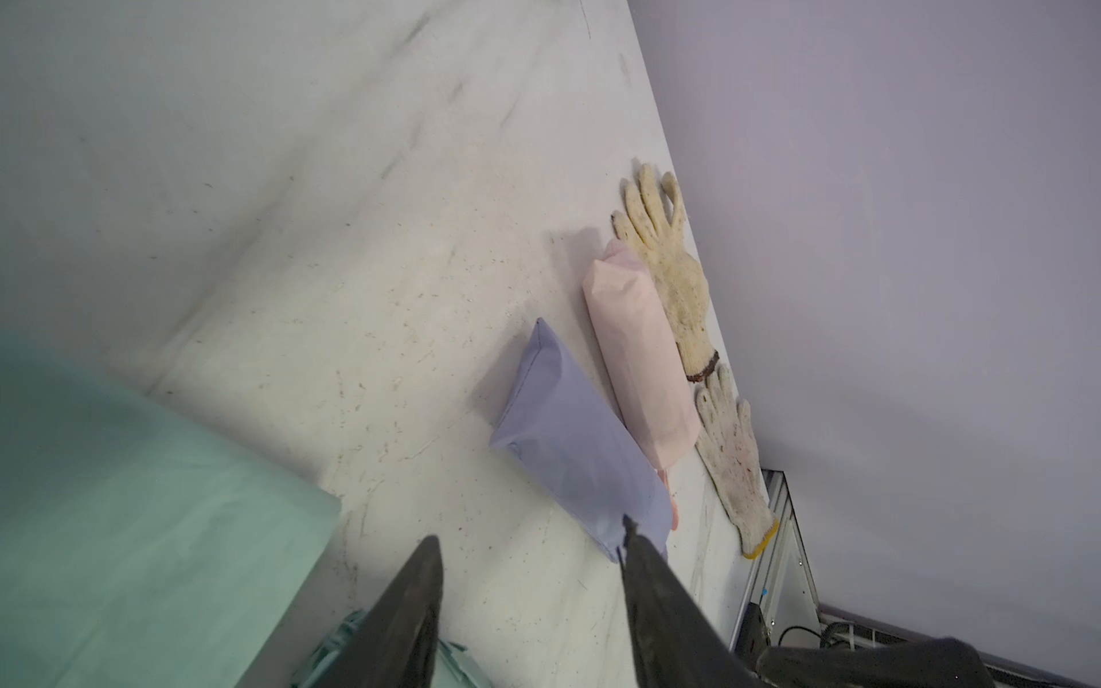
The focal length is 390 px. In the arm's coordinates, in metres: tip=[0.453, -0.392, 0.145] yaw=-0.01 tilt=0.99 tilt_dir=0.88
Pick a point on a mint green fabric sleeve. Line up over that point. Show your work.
Mint green fabric sleeve: pixel (162, 536)
Where the gripper would land: (362, 501)
Gap right in the image ≈ -0.067 m
Gap up in the image ≈ -0.003 m
Image right, in the arm's axes = (cos(yaw), sin(yaw)) = (cos(-0.01), sin(-0.01)) = (1.000, -0.010)
Image up, in the arm's axes = (-sin(yaw), cos(yaw)) = (0.010, 1.000)
Move = gap right × image right + gap up × image up = -0.067 × (1.000, -0.010) + (-0.003) × (0.010, 1.000) = (-0.067, -0.002) m
New position = tip + move = (0.453, -0.392) + (-0.067, -0.002) = (0.386, -0.394) m
Length of the move = √((-0.067)² + (-0.002)²) = 0.067 m
Lined up before moving (within 0.02 m)? 0.067 ≥ 0.02, so no
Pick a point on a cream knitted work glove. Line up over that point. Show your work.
Cream knitted work glove: pixel (651, 233)
Where the gripper would land: (362, 501)
Gap right in the image ≈ 0.253 m
Gap up in the image ≈ 0.215 m
Image right, in the arm's axes = (cos(yaw), sin(yaw)) = (cos(-0.01), sin(-0.01)) = (1.000, -0.010)
Image up, in the arm's axes = (-sin(yaw), cos(yaw)) = (0.010, 1.000)
Move = gap right × image right + gap up × image up = 0.253 × (1.000, -0.010) + 0.215 × (0.010, 1.000) = (0.255, 0.212) m
New position = tip + move = (0.453, -0.392) + (0.255, 0.212) = (0.708, -0.180) m
Length of the move = √(0.255² + 0.212²) = 0.332 m
Lined up before moving (within 0.02 m)? 0.332 ≥ 0.02, so no
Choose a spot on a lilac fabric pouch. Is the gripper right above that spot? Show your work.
Lilac fabric pouch: pixel (559, 428)
Where the gripper would land: (362, 501)
Gap right in the image ≈ 0.095 m
Gap up in the image ≈ 0.032 m
Image right, in the arm's axes = (cos(yaw), sin(yaw)) = (cos(-0.01), sin(-0.01)) = (1.000, -0.010)
Image up, in the arm's axes = (-sin(yaw), cos(yaw)) = (0.010, 1.000)
Move = gap right × image right + gap up × image up = 0.095 × (1.000, -0.010) + 0.032 × (0.010, 1.000) = (0.095, 0.031) m
New position = tip + move = (0.453, -0.392) + (0.095, 0.031) = (0.548, -0.361) m
Length of the move = √(0.095² + 0.031²) = 0.100 m
Lined up (within 0.02 m)? 0.100 ≥ 0.02, so no
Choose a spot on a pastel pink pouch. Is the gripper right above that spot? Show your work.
Pastel pink pouch: pixel (636, 340)
Where the gripper would land: (362, 501)
Gap right in the image ≈ 0.175 m
Gap up in the image ≈ 0.094 m
Image right, in the arm's axes = (cos(yaw), sin(yaw)) = (cos(-0.01), sin(-0.01)) = (1.000, -0.010)
Image up, in the arm's axes = (-sin(yaw), cos(yaw)) = (0.010, 1.000)
Move = gap right × image right + gap up × image up = 0.175 × (1.000, -0.010) + 0.094 × (0.010, 1.000) = (0.176, 0.092) m
New position = tip + move = (0.453, -0.392) + (0.176, 0.092) = (0.629, -0.300) m
Length of the move = √(0.176² + 0.092²) = 0.199 m
Lined up (within 0.02 m)? 0.199 ≥ 0.02, so no
